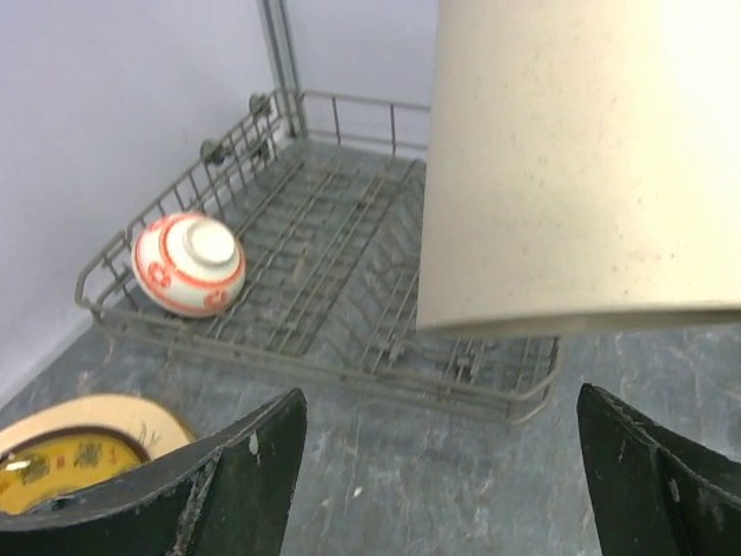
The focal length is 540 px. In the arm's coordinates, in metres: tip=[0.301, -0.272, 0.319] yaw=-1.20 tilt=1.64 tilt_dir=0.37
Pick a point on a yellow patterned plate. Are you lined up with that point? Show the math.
Yellow patterned plate: at (78, 443)
Going straight down, the gripper lands at: (441, 401)
Offset right in the image ~ -0.315 m
Offset up in the image ~ 0.151 m (as if seen from straight overhead; perspective puts the point's pixel below the landing spot)
Image right, in the arm's axes = (cos(yaw), sin(yaw)) = (cos(-1.20), sin(-1.20)) = (0.362, -0.932)
Image up, in the arm's axes = (-sin(yaw), cos(yaw)) = (0.932, 0.362)
Move = offset right * image right + offset up * image up = -0.315 * (0.362, -0.932) + 0.151 * (0.932, 0.362) = (0.027, 0.348) m
Target = tip + move = (0.301, -0.272) + (0.027, 0.348) = (0.328, 0.076) m
Distance to move = sqrt(0.027**2 + 0.348**2) = 0.349 m
Lined up (within 0.02 m)? 0.349 >= 0.02, so no
